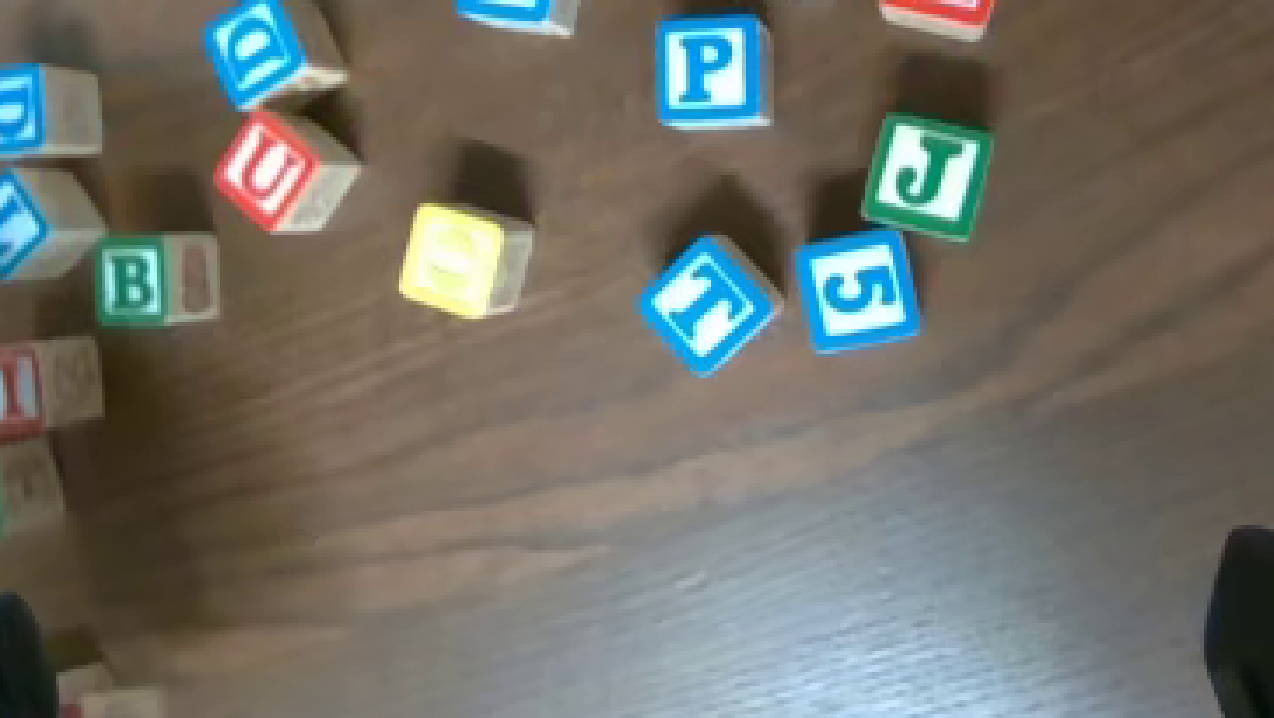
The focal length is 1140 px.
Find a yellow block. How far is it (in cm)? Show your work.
Position in the image: (453, 257)
Opposite edges: (441, 307), (464, 212)
Span in pixels = sqrt((464 - 441)^2 + (307 - 212)^2) = 98 px
Real span ≈ 3.1 cm
Depth = focal length * real span / span in pixels = 1140 * 3.1 / 98 = 36.1 cm
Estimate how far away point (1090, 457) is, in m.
0.33
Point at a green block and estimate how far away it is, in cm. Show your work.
Position in the image: (936, 155)
Opposite edges: (871, 164), (981, 188)
Span in pixels = sqrt((981 - 871)^2 + (188 - 164)^2) = 113 px
Real span ≈ 3.0 cm
Depth = focal length * real span / span in pixels = 1140 * 3.0 / 113 = 30.3 cm
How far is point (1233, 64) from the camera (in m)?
0.32
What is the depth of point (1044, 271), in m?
0.33
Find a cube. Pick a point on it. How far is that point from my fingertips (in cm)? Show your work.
Where the fingertips would meet: at (591, 657), depth ≈ 9.5 cm
Cube: at (33, 222), depth ≈ 40.1 cm
Forward = object depth - fingertip depth = 40.1 - 9.5 = 30.6 cm
Right of the fingertips ≈ -19.8 cm
Down from the fingertips ≈ -4.1 cm
Distance = sqrt(forward^2 + right^2 + down^2) = sqrt(30.6^2 + (-19.8)^2 + (-4.1)^2) = 36.7 cm
